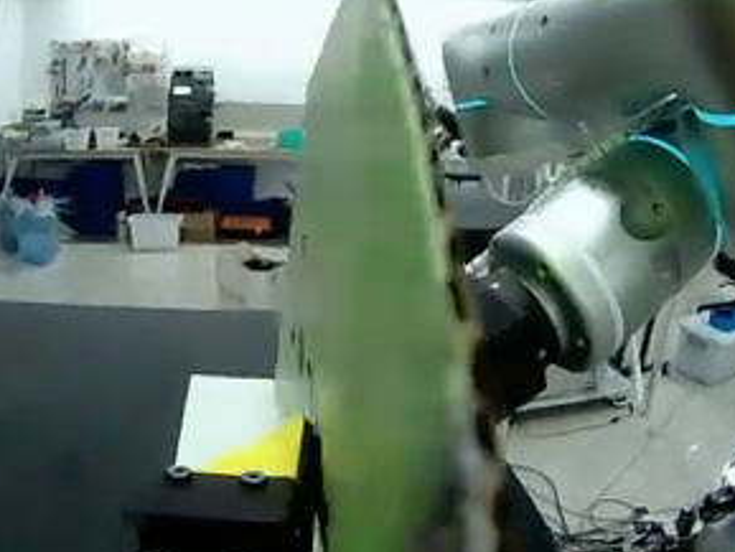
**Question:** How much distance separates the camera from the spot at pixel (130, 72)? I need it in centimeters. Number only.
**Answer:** 427.1

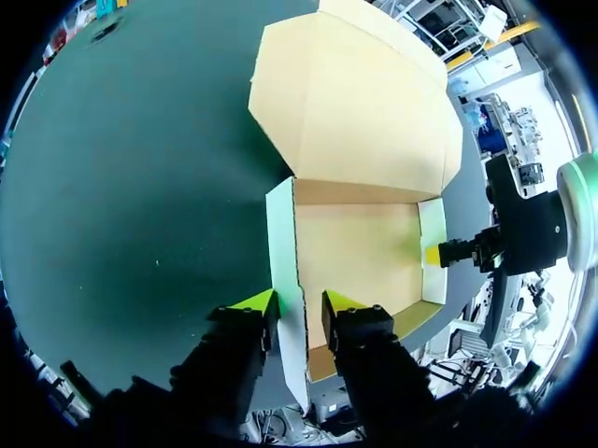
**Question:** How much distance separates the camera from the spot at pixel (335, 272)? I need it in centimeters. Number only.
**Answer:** 17.3

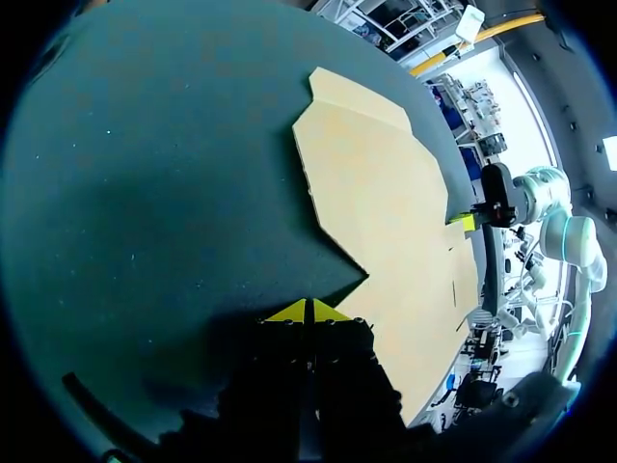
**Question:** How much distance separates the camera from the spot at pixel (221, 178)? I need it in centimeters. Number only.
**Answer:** 9.2

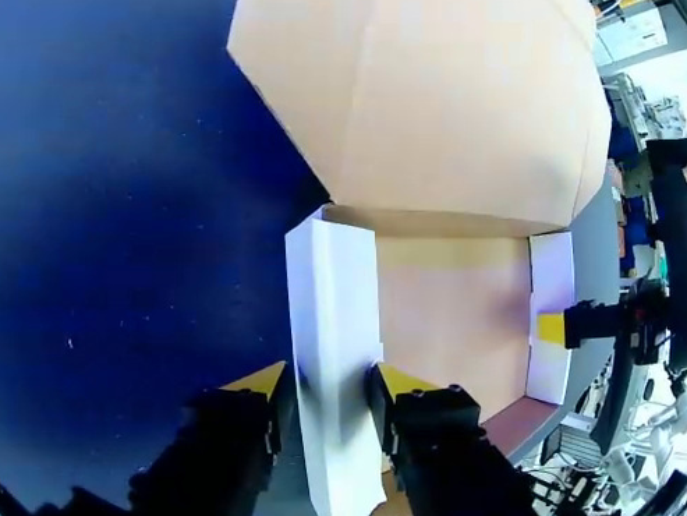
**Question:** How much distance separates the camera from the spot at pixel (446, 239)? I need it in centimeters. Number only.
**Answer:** 15.6

